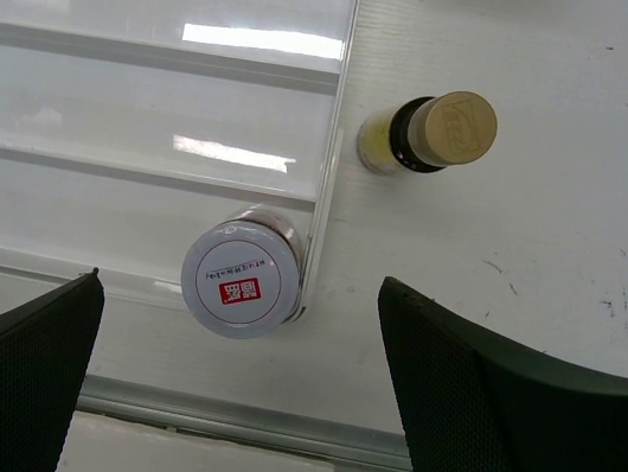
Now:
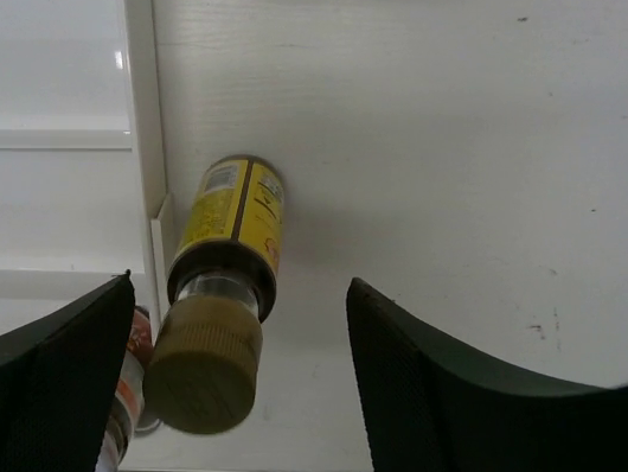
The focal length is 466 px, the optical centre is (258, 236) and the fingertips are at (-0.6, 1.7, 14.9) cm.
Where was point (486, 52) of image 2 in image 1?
[582, 68]
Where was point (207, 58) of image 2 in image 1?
[386, 40]
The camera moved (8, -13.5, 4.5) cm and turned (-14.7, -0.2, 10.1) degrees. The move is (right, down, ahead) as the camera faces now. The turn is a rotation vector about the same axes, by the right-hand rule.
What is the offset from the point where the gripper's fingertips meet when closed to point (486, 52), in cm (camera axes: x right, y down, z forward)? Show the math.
Same point in image 1: (582, 68)
Lens distortion: small
With the camera's turn undone = (582, 68) rotated by (14.7, 0.2, -10.1) degrees = (585, -153)
Parallax in y = -153 - 52 = -205 px
Pixels from centre = -153 - 236 = -389 px
Depth = (focal length · move down - pixels from centre · move ahead) / parallax = (466 · (-13.5) - (-389) · 4.5) / (-205) = (-6291 - (-1750.5)) / (-205) = -4540.5 / (-205) = 22.1 cm
Right of the camera ≈ 11.0 cm
Down from the camera ≈ -8.8 cm
Offset = (right, down, depth) - fingertips = (11.0, -8.8, 22.1) - (-0.6, 1.7, 14.9) = (11.6, -10.5, 7.2) cm
If I closed now, would that point be between the fingertips? no
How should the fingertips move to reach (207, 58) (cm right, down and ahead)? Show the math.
Same point in image 1: (386, 40)
Lens distortion: small
With the camera's turn undone = (386, 40) rotated by (14.7, 0.2, -10.1) degrees = (355, -146)
Parallax in y = -146 - 58 = -204 px
Pixels from centre = -146 - 236 = -382 px
Depth = (focal length · move down - pixels from centre · move ahead) / parallax = (466 · (-13.5) - (-382) · 4.5) / (-204) = (-6291 - (-1719)) / (-204) = -4572 / (-204) = 22.4 cm
Right of the camera = (x - centre x) · depth / focal length = (207 - 258) · 22.4 / 466 = -2.5 cm
Down from the camera = (y - centre y) · depth / focal length = (58 - 236) · 22.4 / 466 = -8.6 cm
Offset = (right, down, depth) - fingertips = (-2.5, -8.6, 22.4) - (-0.6, 1.7, 14.9) = (-1.9, -10.3, 7.5) cm
If I closed now, would that point be between the fingertips? no
